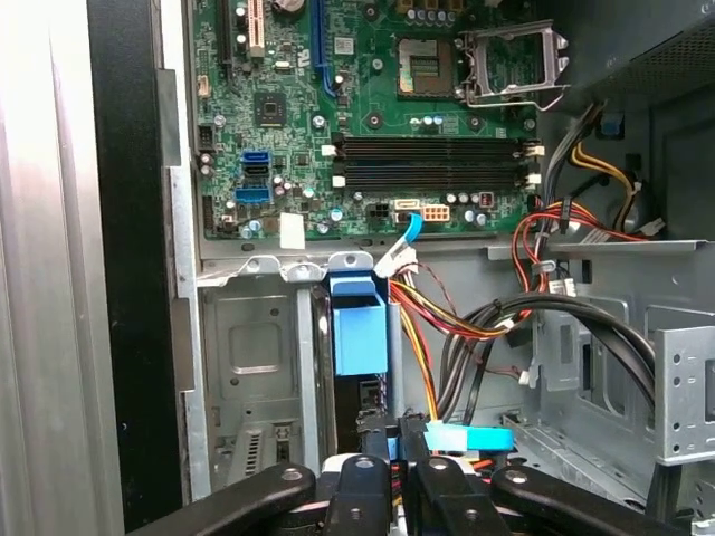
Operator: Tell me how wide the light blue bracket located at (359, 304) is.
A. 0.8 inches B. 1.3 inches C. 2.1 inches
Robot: A
